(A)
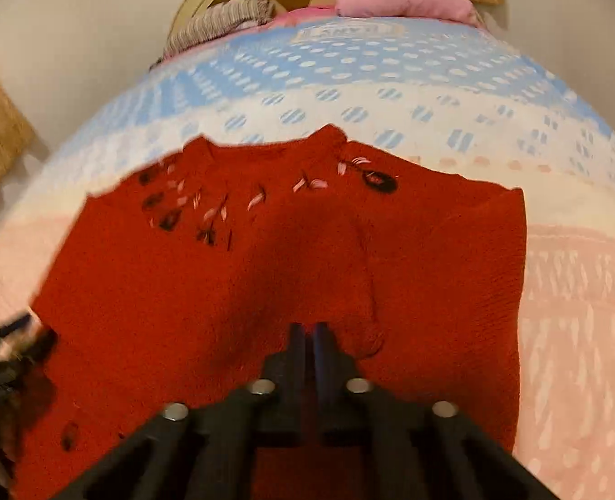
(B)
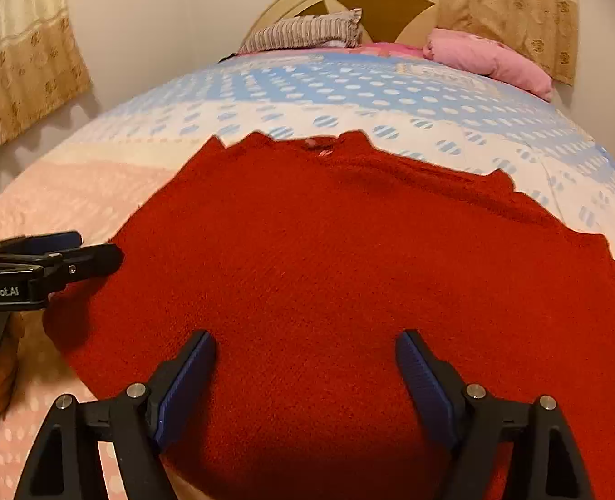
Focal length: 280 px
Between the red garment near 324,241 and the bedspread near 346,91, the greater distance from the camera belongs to the bedspread.
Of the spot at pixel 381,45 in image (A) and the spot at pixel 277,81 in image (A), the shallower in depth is the spot at pixel 277,81 in image (A).
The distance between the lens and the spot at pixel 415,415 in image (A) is 62 mm.
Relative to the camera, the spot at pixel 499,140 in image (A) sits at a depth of 210 mm.
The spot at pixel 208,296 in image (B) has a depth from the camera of 135 mm.
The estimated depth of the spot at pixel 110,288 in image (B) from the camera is 136 mm.
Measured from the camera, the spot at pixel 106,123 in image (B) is 524 mm away.
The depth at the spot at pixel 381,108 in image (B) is 358 mm.
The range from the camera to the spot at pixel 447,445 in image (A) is 49 mm.
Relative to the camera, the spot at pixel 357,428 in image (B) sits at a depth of 89 mm.
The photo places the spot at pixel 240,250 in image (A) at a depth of 181 mm.
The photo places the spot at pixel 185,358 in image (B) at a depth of 89 mm.
